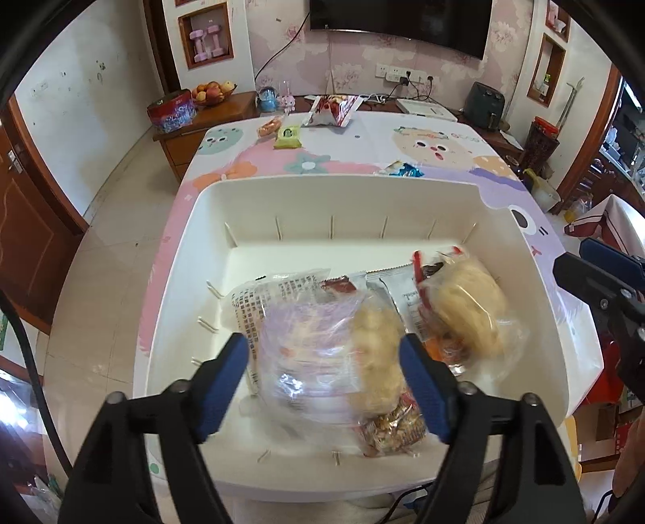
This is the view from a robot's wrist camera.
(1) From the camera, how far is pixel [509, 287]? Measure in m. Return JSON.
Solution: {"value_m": 0.197}
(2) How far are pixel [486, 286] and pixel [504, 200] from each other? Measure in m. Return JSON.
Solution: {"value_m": 0.260}
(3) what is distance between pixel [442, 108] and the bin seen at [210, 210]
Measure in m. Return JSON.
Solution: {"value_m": 1.574}
